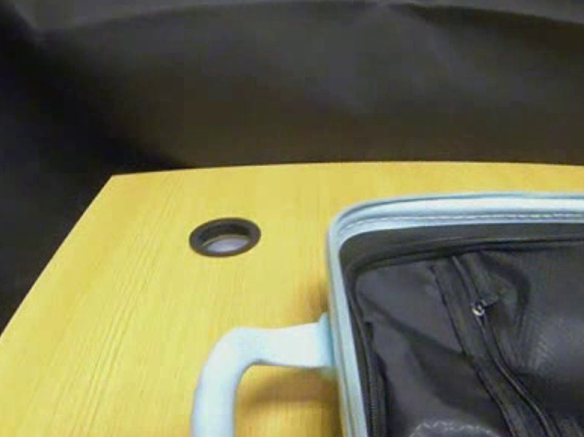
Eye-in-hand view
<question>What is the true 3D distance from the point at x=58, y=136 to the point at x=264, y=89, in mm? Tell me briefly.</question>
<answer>The straight-line distance between the point at x=58, y=136 and the point at x=264, y=89 is 205 mm.</answer>
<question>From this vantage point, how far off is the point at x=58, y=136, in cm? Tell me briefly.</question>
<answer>From the viewpoint of this photo, the point at x=58, y=136 is 42.2 cm away.</answer>
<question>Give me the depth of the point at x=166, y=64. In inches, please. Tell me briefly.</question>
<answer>Seen from the camera, the point at x=166, y=64 lies at a depth of 15.4 in.</answer>
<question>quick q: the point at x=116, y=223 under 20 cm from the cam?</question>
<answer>no</answer>
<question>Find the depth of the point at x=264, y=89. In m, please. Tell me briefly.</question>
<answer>The estimated depth of the point at x=264, y=89 from the camera is 0.407 m.</answer>
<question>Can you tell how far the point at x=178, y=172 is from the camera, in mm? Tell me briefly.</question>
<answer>From the lens, the point at x=178, y=172 is about 442 mm away.</answer>
